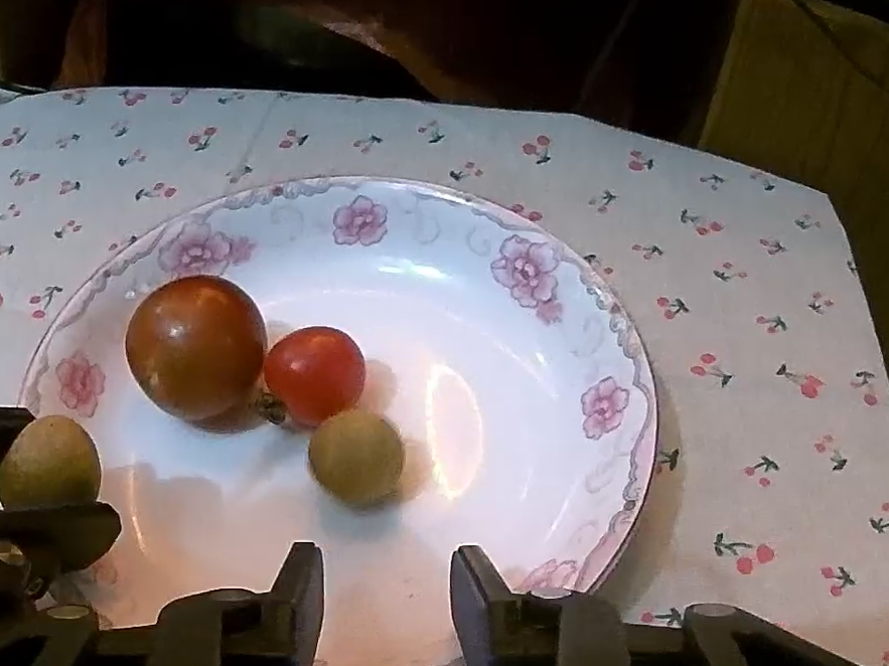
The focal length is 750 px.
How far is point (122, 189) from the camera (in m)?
0.316
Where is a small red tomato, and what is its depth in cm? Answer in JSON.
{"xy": [315, 374], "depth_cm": 20.9}
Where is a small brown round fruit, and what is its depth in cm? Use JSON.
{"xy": [355, 456], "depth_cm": 19.5}
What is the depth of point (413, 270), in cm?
25.7
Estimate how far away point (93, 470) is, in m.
0.170
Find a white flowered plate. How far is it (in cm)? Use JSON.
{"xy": [596, 317], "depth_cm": 21.8}
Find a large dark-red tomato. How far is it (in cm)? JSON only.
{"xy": [195, 344], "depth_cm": 20.5}
